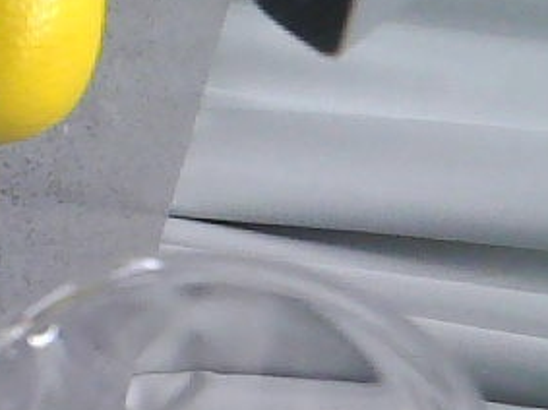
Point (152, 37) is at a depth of 58.8 cm.
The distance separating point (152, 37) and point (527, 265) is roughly 29.4 cm.
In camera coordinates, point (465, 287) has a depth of 61.7 cm.
